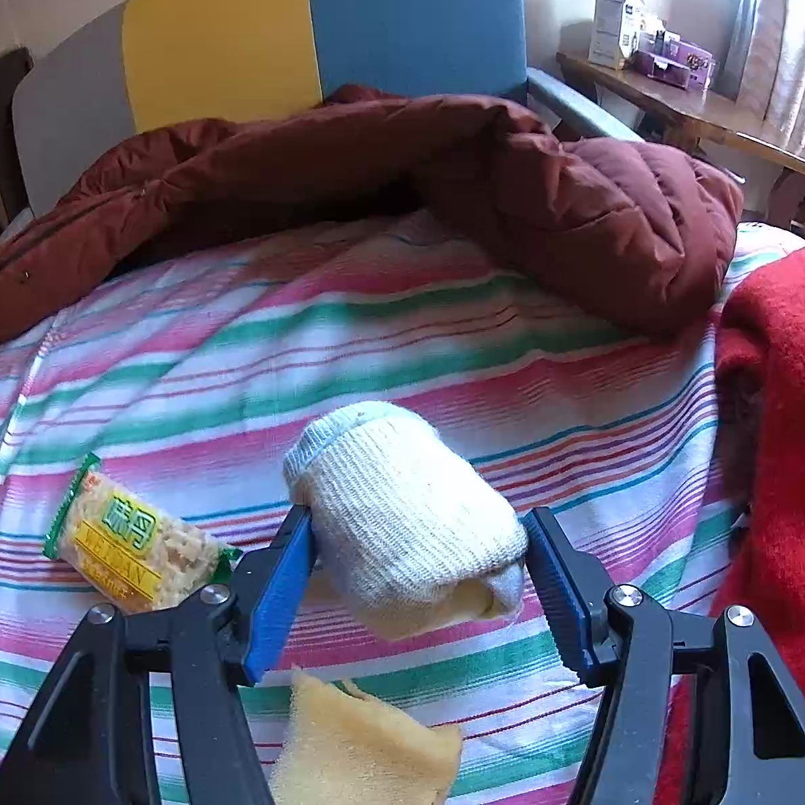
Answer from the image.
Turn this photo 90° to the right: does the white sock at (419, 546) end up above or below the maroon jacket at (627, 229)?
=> above
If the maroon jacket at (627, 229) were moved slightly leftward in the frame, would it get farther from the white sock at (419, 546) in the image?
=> no
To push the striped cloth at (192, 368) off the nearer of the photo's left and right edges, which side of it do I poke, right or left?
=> right
